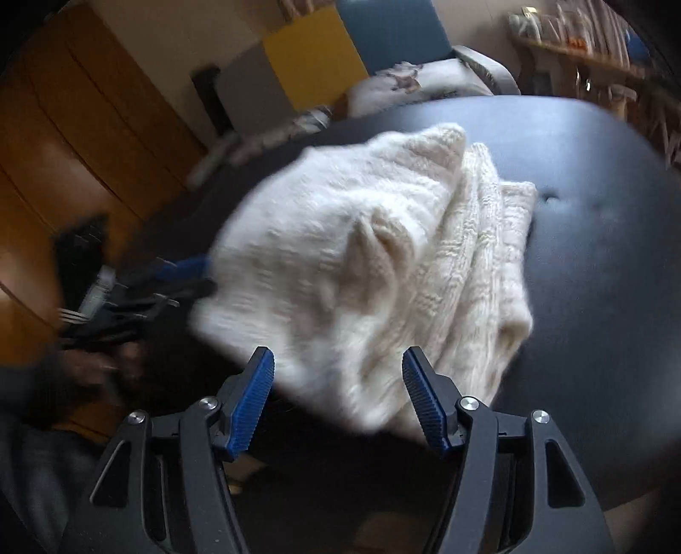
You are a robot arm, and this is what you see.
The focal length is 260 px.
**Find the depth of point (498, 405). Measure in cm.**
It's roughly 11.4 centimetres from the lens.

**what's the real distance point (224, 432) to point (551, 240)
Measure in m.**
0.225 metres or so.

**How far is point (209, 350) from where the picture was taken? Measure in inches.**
Depth: 9.4 inches.

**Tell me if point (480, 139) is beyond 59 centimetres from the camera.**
no

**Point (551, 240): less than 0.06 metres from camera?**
no

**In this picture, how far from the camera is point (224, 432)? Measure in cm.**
It's 6.4 centimetres away.

